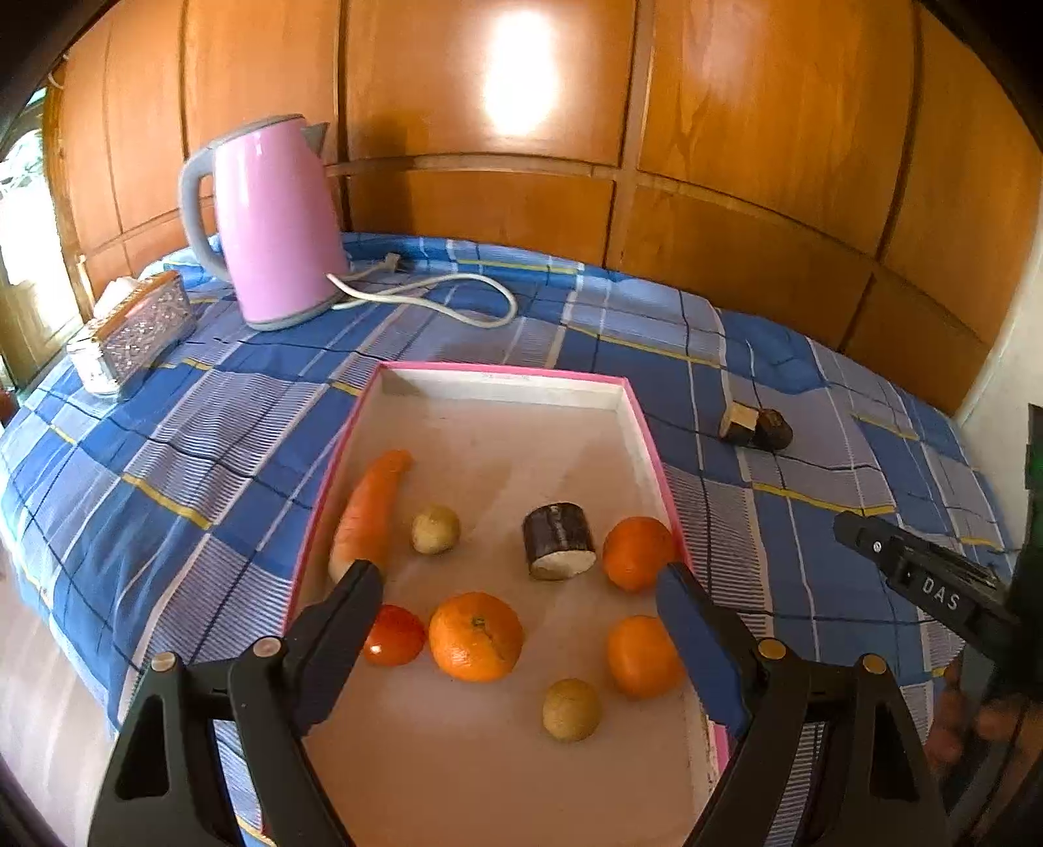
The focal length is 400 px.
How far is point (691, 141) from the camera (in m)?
0.329
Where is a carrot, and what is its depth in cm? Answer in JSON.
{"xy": [364, 533], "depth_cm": 17.9}
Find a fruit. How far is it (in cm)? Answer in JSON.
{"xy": [476, 633], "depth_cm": 14.7}
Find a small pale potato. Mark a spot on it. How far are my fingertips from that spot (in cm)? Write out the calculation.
Where the fingertips would meet: at (516, 557), depth ≈ 13.1 cm
Small pale potato: at (436, 528), depth ≈ 19.4 cm
Forward = object depth - fingertip depth = 19.4 - 13.1 = 6.3 cm
Right of the fingertips ≈ -4.0 cm
Down from the fingertips ≈ 0.2 cm
Straight-line distance = √(forward² + right² + down²) = √(6.3² + (-4.0)² + 0.2²) = 7.5 cm
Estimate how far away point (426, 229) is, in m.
0.479
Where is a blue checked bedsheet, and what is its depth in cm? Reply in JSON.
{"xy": [193, 466], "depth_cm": 23.5}
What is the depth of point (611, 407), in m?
0.299
